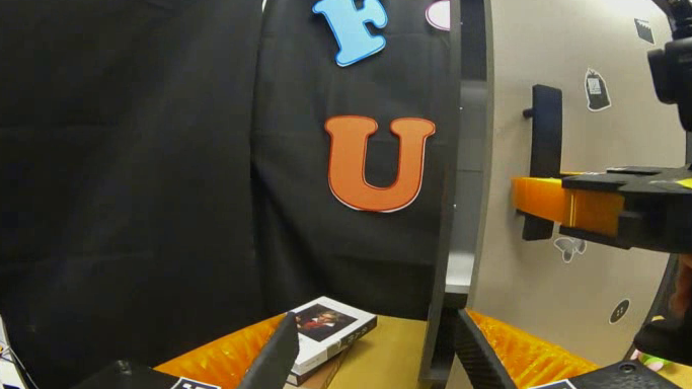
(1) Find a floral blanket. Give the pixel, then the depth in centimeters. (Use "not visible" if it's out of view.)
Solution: not visible
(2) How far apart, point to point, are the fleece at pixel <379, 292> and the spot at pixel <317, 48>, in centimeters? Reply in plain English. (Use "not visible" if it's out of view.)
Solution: not visible
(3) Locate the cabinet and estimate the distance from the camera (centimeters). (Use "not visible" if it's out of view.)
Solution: <455, 141>, 36.1 cm
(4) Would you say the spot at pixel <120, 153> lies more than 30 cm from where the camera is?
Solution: Yes
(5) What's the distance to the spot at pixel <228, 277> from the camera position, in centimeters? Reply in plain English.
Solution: Estimated at 89.7 cm.
